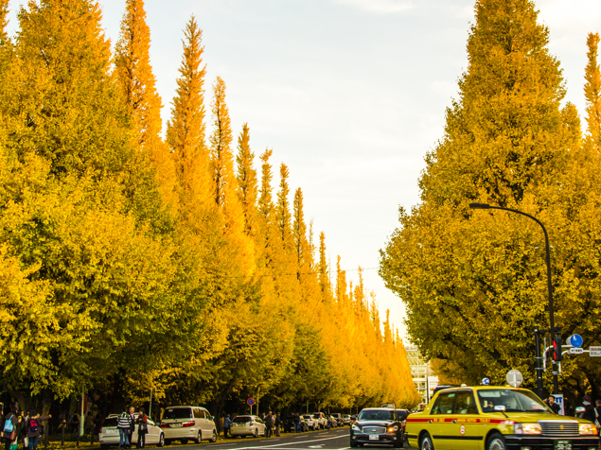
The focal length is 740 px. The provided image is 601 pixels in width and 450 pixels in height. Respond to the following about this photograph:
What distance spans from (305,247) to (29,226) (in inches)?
1839

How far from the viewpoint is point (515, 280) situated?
23912mm

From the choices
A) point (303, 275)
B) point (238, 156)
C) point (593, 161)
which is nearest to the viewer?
point (593, 161)

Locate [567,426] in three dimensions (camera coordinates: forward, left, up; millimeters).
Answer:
(14509, -5278, -3997)

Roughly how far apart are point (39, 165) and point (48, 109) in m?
2.94

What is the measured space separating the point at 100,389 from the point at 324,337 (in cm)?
2724

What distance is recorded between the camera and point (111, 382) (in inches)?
1370

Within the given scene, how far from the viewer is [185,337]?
1085 inches

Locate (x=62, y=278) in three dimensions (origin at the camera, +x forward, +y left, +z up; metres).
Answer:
(24.11, 7.57, -1.70)

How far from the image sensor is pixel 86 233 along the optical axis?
75.8 feet

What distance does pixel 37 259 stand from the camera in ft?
75.7

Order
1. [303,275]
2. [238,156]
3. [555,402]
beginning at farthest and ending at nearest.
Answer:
[303,275] > [238,156] > [555,402]

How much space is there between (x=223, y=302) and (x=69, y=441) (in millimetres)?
9719

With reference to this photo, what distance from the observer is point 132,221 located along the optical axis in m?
24.7

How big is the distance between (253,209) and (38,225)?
87.7ft

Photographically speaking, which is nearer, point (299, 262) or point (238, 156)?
point (238, 156)

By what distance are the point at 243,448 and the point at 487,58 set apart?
55.7 ft

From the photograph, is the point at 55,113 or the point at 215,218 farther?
the point at 215,218

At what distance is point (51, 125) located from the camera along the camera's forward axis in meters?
25.8

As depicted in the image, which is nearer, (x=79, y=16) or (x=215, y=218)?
(x=79, y=16)

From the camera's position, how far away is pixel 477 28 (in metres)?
29.0

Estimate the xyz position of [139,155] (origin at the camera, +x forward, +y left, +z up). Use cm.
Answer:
(2787, 597, 259)

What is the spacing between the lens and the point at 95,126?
86.2 ft
